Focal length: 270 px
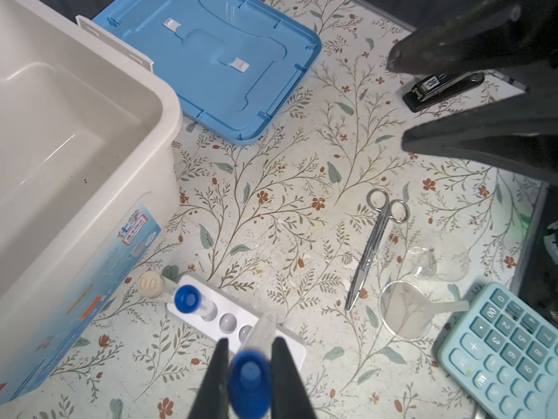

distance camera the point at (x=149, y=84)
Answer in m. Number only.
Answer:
0.198
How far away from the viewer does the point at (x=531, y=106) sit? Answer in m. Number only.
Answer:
0.103
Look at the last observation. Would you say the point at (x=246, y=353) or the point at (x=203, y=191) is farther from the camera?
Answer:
point at (x=203, y=191)
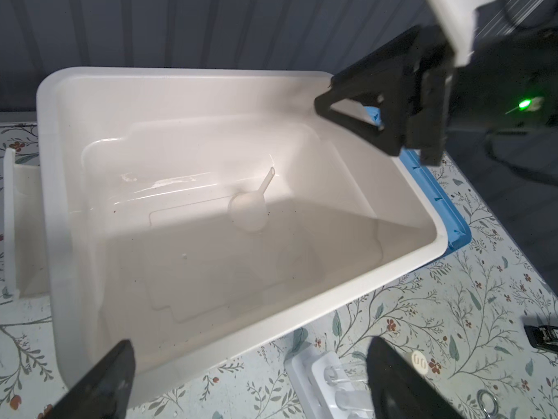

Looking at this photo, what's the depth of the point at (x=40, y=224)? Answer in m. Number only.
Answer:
0.157
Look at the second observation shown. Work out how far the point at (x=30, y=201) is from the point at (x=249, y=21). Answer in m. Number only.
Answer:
0.377
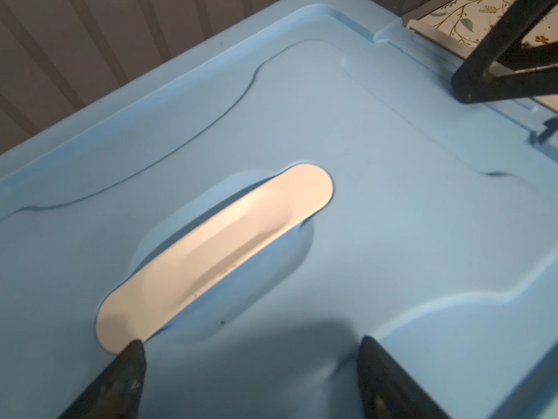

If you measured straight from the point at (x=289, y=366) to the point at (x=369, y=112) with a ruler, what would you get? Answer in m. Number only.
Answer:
0.118
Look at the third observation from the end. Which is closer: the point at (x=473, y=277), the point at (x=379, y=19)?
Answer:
point at (x=473, y=277)
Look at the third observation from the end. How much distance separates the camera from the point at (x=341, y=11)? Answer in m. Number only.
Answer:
0.507
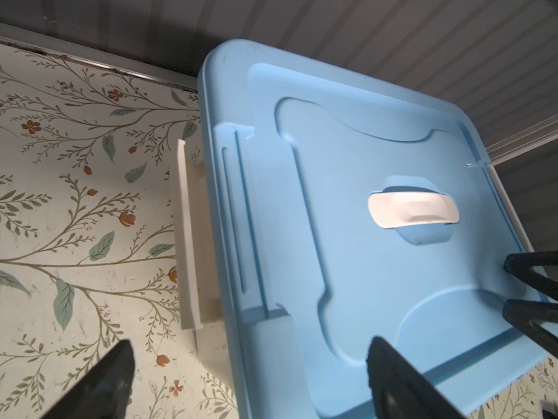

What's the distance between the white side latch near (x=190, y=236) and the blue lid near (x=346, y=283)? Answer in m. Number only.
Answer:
0.091
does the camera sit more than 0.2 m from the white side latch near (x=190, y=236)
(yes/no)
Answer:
no
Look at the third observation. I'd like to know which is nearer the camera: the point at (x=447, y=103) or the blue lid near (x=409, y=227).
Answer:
blue lid near (x=409, y=227)
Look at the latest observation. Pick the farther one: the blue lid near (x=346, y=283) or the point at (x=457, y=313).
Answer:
point at (x=457, y=313)
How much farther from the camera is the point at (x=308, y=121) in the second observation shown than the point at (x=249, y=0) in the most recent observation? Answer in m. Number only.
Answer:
0.067
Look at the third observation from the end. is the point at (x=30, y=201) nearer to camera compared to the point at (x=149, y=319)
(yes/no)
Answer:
yes
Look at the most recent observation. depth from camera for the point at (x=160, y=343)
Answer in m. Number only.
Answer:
0.257
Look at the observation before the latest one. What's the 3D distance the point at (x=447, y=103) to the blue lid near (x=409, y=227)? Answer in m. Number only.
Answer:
0.073
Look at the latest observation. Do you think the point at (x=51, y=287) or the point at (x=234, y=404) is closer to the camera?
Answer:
point at (x=51, y=287)
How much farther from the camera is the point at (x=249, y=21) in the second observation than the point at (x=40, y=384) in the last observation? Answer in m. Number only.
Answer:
0.203
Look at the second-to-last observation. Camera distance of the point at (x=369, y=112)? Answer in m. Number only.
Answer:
0.147
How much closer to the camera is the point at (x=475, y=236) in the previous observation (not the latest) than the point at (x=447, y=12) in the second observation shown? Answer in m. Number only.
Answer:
0.047
